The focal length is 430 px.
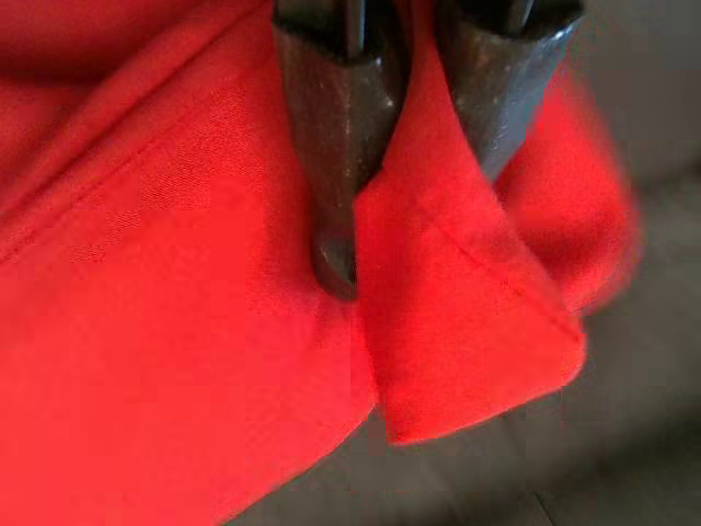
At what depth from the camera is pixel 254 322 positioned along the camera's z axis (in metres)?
0.096

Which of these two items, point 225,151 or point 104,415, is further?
point 104,415

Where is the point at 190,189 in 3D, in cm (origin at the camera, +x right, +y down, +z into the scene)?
(-2.9, -1.4, 7.7)

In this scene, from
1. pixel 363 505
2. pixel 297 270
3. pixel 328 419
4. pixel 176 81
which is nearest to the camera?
pixel 176 81

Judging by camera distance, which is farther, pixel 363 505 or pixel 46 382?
pixel 363 505

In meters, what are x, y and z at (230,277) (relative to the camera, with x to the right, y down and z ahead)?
(-0.025, 0.002, 0.089)

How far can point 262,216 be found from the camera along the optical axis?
82mm

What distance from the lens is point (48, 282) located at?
0.081 m

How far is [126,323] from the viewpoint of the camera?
8.9 cm

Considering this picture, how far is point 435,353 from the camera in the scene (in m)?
0.060

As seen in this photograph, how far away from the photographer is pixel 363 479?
1.522ft

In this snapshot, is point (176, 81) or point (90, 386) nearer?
point (176, 81)

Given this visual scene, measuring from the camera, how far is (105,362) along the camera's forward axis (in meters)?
0.094

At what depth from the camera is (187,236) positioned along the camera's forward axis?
81mm

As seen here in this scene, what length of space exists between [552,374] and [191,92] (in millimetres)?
70

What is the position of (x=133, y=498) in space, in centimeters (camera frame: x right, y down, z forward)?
(-6.0, 6.3, 11.5)

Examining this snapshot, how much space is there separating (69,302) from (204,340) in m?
0.027

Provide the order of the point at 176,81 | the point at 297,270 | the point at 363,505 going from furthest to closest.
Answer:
1. the point at 363,505
2. the point at 297,270
3. the point at 176,81

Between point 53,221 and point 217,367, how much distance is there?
0.046 metres

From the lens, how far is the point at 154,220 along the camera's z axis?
3.08 inches

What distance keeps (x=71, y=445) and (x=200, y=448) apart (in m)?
0.031

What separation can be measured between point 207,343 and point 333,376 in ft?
0.104
